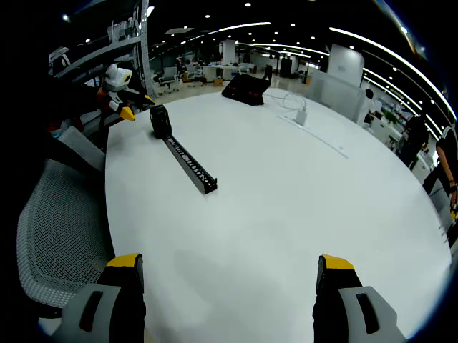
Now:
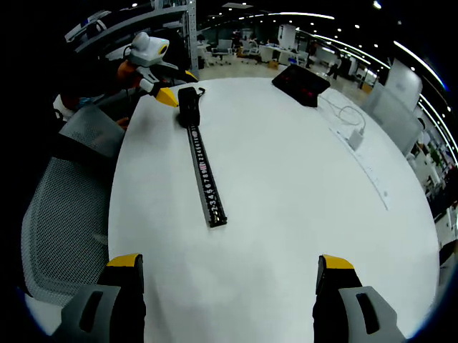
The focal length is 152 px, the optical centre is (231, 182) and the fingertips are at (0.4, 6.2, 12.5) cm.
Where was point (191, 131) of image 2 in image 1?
[167, 138]
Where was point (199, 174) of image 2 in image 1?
[184, 163]
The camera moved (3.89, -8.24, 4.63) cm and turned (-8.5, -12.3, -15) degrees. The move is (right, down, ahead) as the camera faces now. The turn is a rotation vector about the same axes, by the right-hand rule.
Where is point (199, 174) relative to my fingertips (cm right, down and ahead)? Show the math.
Same point in image 1: (184, 163)
Lens distortion: small
Without the rotation = (184, 163) rotated by (8.5, 12.3, 15) degrees = (226, 133)
Disparity in y = 133 - 174 = -41 px
Pixels from centre = 133 - 182 = -49 px
Depth = (focal length × move down - pixels from centre × move ahead) / disparity = (152 × (-8.24) - (-49) × 4.63) / (-41) = (-1252.48 - (-226.87)) / (-41) = -1025.61 / (-41) = 25.0 cm
Right of the camera = (x - centre x) × depth / focal length = (199 - 231) × 25.0 / 152 = -5.3 cm
Down from the camera = (y - centre y) × depth / focal length = (174 - 182) × 25.0 / 152 = -1.3 cm
From the fingertips = (right, down, depth) - fingertips = (-5.3, -1.3, 25.0) - (0.4, 6.2, 12.5) = (-5.7, -7.5, 12.5) cm
Between the fingers? no
